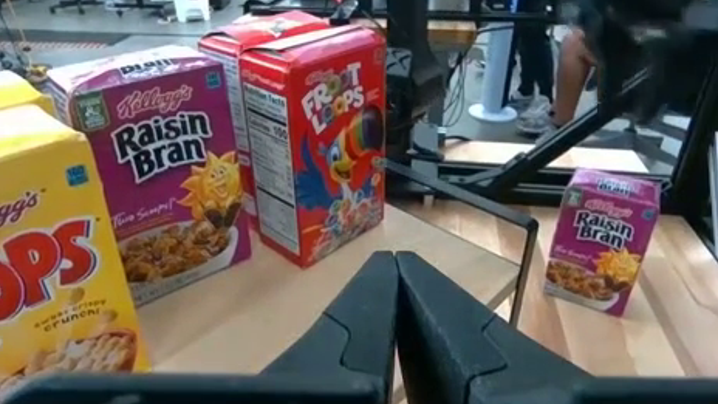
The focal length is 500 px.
real distance the point at (x=714, y=61) to the point at (x=321, y=59) ... 49.1 cm
the point at (x=147, y=339) depth ... 25.0 cm
the point at (x=491, y=8) depth (from camera) ... 183.8 cm
depth gap the point at (x=714, y=61) vs the point at (x=8, y=285) ... 35.6 cm
direct distance the point at (x=8, y=285)–the point at (x=460, y=183) ... 54.3 cm
